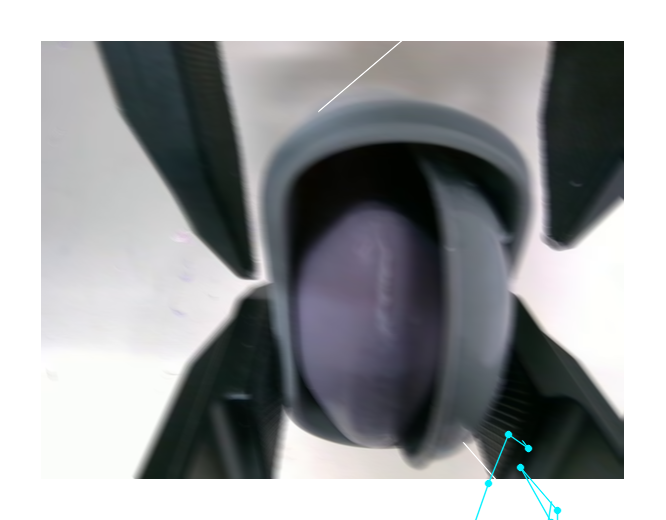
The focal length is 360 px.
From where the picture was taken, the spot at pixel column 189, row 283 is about 15.0 centimeters away.
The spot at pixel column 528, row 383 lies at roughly 5.9 centimeters from the camera.
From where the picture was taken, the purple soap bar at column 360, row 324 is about 5.5 centimeters away.
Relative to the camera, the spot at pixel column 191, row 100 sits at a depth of 5.5 centimeters.
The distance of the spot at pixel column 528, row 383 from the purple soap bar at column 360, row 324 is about 3.1 centimeters.
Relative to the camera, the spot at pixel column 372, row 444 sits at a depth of 6.4 centimeters.
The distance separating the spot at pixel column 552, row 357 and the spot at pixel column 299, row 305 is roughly 4.7 centimeters.
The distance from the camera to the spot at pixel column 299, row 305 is 6.1 centimeters.
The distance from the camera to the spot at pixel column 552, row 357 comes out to 6.4 centimeters.
